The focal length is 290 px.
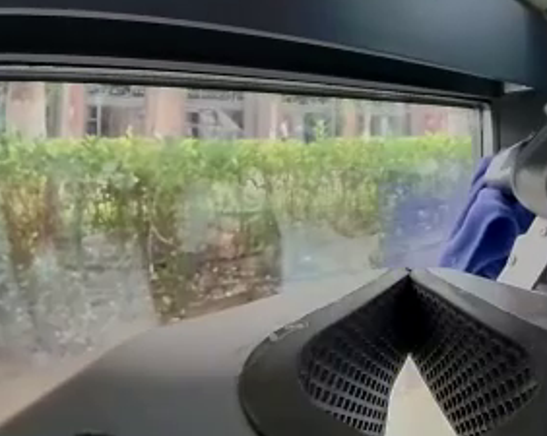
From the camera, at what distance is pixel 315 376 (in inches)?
2.93

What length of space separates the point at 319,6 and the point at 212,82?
0.09 metres

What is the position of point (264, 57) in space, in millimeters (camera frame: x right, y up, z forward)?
(-9, 79, 138)

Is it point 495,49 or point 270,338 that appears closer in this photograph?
point 270,338

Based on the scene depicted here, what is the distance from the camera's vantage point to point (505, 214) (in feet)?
0.51

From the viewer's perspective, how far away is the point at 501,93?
19.2 cm

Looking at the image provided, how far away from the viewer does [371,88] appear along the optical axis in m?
0.17

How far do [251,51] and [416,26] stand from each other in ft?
0.27

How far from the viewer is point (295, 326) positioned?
83 mm

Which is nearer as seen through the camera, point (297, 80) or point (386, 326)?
point (386, 326)

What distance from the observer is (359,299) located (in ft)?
0.30

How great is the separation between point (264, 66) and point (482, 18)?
0.407 feet

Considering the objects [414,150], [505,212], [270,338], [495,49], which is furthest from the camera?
[414,150]

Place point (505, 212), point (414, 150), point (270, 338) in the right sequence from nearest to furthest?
point (270, 338) → point (505, 212) → point (414, 150)

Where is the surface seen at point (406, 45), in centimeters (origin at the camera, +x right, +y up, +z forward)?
(5.1, 7.1, 9.8)

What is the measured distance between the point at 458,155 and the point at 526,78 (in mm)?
125

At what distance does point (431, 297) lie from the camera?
90 millimetres

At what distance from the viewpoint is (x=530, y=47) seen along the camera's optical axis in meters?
0.12

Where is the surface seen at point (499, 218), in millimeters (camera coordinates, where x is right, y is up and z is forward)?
(145, -9, 158)

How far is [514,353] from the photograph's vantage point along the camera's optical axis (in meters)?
0.05

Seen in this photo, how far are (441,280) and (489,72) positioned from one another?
0.12 metres

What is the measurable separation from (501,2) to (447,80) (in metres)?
0.07

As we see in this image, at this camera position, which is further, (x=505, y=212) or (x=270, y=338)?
(x=505, y=212)
